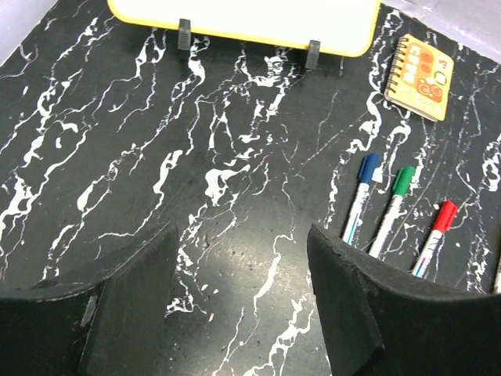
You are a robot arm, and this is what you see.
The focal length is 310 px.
Q1. What's the distance from my viewpoint to the orange notebook at (420, 77) in cm?
A1. 39.2 cm, roughly.

Q2. For a two-finger grasp, how wide is the orange notebook at (420, 77) in cm?
A2. Around 8.5 cm, I'd say.

